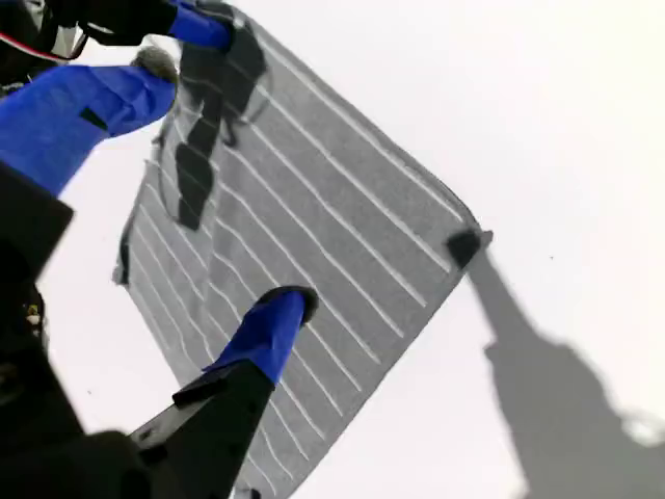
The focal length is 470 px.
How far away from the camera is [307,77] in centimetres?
31.7

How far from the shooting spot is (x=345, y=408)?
0.306m

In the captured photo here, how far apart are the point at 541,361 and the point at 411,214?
100mm

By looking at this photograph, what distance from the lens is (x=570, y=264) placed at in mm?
211

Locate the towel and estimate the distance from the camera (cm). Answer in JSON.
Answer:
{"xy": [312, 229], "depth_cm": 32.1}

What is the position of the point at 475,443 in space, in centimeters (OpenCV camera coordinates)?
(7.3, 10.1, 24.6)

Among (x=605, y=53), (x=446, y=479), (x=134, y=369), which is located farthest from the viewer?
(x=134, y=369)

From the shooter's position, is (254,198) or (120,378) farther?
(120,378)

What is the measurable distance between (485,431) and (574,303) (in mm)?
82

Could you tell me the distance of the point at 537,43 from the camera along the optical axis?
21.5 cm

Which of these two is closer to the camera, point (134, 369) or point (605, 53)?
point (605, 53)

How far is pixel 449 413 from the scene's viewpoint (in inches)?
10.02

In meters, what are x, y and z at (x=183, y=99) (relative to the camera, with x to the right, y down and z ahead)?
(-0.139, -0.136, 0.428)

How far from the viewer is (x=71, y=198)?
646 millimetres

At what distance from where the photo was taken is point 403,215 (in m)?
0.268

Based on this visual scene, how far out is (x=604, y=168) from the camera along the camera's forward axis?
0.659 ft

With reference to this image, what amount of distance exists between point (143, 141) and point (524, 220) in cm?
40.3

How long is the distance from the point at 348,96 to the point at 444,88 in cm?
6.7
